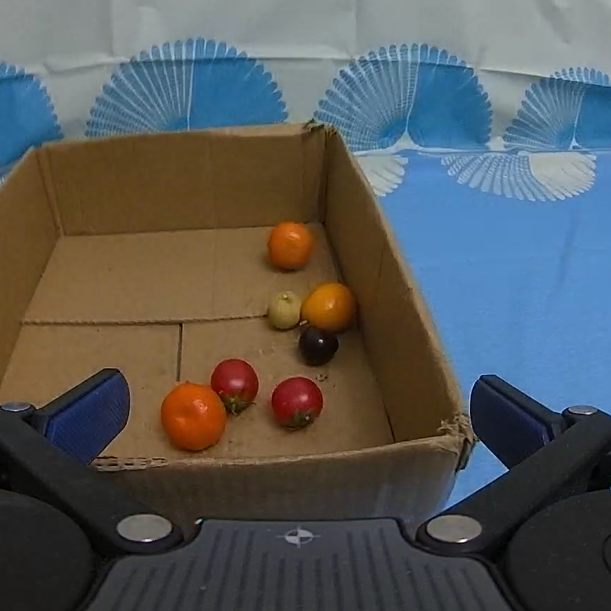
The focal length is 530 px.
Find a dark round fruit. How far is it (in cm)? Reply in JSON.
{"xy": [319, 344], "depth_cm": 35.5}
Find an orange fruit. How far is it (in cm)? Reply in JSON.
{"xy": [194, 417], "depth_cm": 28.4}
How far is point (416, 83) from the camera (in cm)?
68.7
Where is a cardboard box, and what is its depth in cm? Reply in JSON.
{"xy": [120, 252], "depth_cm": 47.6}
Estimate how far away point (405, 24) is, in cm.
66.1
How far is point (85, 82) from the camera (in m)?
0.621
